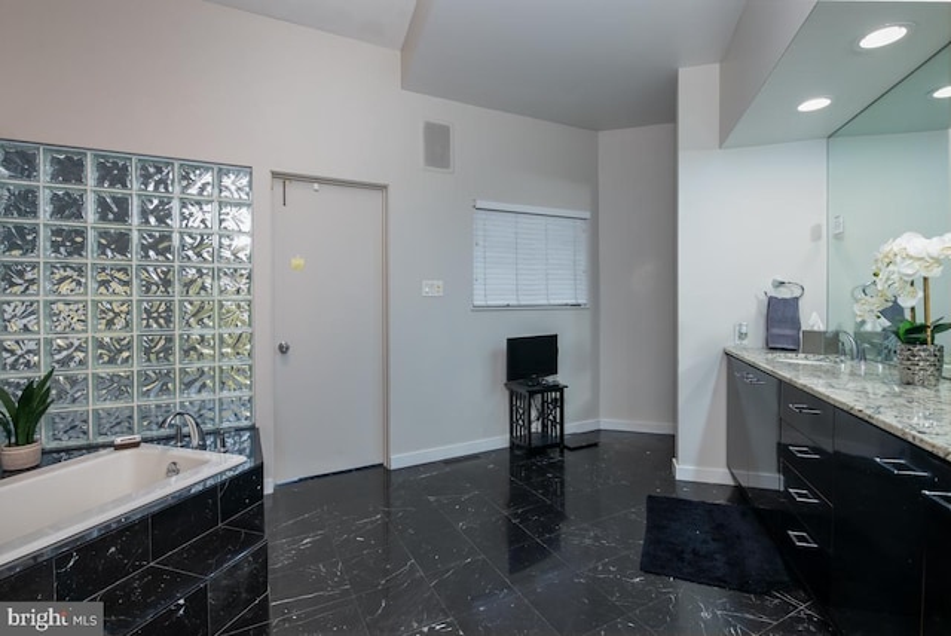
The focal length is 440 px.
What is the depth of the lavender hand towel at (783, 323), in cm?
273.0
